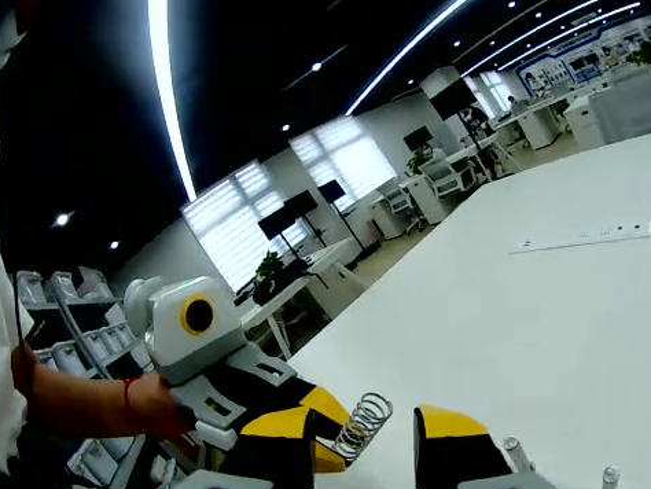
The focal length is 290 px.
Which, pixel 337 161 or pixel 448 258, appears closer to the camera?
pixel 448 258

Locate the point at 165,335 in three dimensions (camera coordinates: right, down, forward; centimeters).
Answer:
(-11.4, 6.0, 17.4)

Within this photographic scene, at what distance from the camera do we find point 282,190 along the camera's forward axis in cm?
502.4

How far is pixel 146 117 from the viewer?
8.242 feet

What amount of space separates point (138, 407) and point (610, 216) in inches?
28.31

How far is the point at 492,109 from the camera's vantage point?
213.15 inches

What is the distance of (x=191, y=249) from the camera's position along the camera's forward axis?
4404 mm

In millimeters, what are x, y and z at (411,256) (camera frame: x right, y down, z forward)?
(275, 36, 903)

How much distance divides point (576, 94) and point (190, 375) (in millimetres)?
5764

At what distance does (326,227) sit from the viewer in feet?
16.896

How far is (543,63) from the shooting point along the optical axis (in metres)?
4.550

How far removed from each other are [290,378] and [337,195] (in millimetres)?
4968

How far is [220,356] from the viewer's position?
0.671ft

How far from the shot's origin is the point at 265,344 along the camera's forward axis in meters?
2.414

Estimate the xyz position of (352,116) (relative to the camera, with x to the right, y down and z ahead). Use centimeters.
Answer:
(48.7, -270.9, 565.4)

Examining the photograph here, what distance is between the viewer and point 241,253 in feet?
15.275

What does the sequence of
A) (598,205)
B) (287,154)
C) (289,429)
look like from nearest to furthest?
(289,429), (598,205), (287,154)

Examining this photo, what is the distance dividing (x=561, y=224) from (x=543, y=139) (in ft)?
17.570

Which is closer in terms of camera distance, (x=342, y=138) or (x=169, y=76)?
(x=169, y=76)

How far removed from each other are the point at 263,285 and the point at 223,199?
291.2cm

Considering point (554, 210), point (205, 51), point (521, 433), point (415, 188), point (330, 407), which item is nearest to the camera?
point (330, 407)

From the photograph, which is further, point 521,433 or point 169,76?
point 169,76

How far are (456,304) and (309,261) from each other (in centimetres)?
227.4
